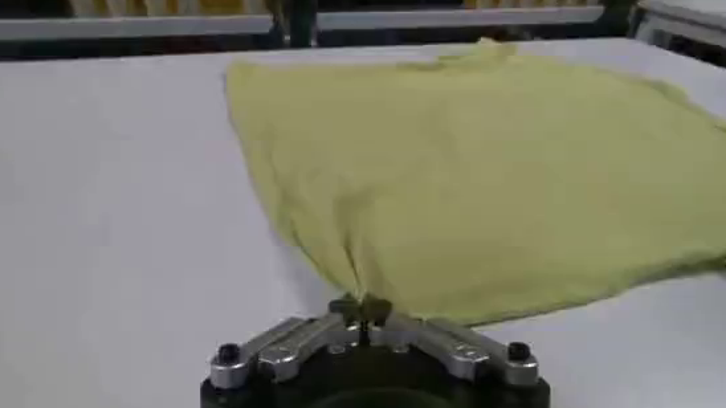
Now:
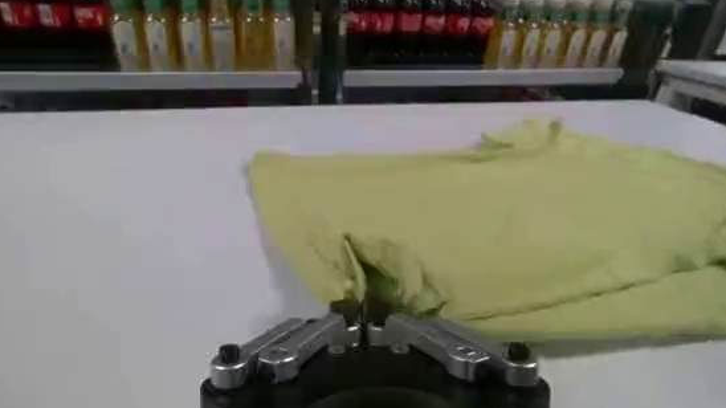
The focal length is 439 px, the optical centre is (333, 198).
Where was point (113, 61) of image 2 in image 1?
[66, 5]
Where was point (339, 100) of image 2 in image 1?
[313, 45]
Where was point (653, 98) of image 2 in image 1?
[632, 37]
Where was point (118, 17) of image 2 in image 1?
out of view
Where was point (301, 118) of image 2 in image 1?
[272, 65]
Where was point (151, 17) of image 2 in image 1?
out of view
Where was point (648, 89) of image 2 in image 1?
[628, 28]
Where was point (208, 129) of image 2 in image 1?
[172, 79]
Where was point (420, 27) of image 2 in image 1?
out of view
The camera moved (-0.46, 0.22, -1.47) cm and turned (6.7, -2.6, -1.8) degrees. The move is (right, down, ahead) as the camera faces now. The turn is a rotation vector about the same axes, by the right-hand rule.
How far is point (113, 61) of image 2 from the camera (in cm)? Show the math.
In image 1: (66, 5)
Lens distortion: small
With the camera's turn undone = (66, 5) rotated by (-6.7, 2.6, 1.8) degrees = (108, 60)
Shift in x = 108 − 113 = -5 px, too small to triangulate
Depth ≈ 103.1 cm
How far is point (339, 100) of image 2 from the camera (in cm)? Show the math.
In image 1: (313, 45)
Lens distortion: small
With the camera's turn undone = (313, 45) rotated by (-6.7, 2.6, 1.8) degrees = (337, 100)
Shift in x = 337 − 339 = -2 px, too small to triangulate
Depth ≈ 107.8 cm
